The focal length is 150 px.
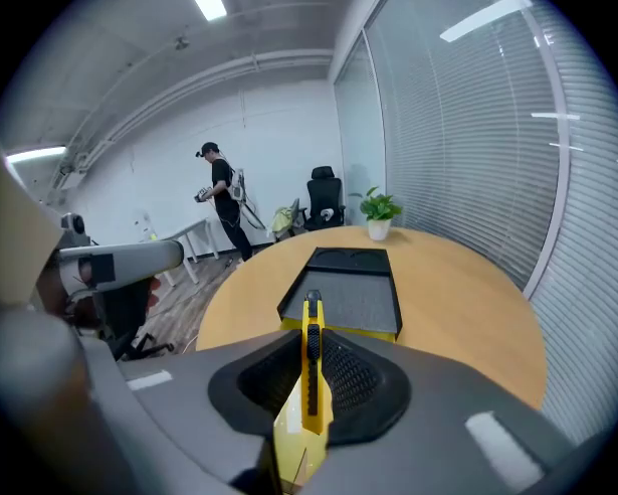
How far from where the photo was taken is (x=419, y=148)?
0.650m

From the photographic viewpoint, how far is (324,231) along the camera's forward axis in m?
0.809

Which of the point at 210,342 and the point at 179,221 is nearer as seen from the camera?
the point at 210,342

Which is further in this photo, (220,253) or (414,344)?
(220,253)

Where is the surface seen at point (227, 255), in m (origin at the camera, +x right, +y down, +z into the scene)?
(-1.451, 0.130, 2.532)

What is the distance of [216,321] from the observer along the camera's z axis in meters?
0.323

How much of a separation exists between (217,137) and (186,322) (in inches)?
98.60

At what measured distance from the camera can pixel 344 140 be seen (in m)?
1.715

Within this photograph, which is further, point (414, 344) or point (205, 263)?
point (205, 263)

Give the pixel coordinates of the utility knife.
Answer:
(310,383)

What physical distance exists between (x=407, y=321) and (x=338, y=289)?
0.162 metres

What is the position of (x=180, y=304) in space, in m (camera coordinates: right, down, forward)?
(-1.525, 0.661, 1.426)

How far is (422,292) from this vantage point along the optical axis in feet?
1.051

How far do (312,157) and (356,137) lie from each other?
0.851 m

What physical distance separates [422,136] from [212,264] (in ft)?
9.584

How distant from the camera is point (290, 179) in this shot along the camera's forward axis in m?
2.198

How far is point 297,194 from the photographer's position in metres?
2.298

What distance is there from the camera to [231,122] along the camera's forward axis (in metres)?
1.771
